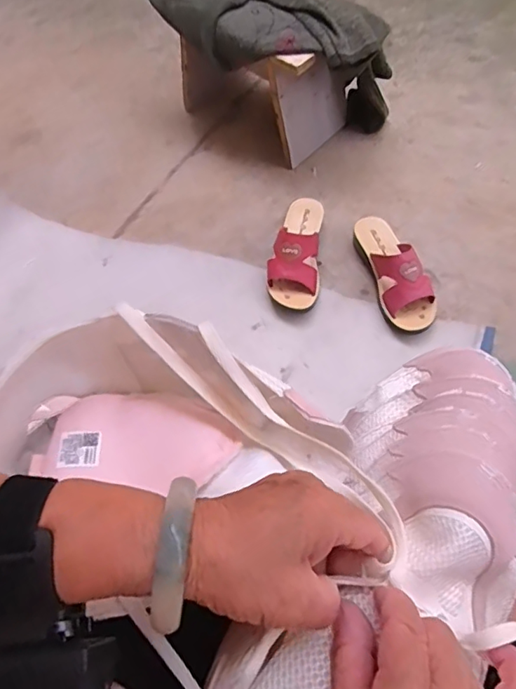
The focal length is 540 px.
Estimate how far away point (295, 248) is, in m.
0.882
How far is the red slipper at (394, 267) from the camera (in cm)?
87.7
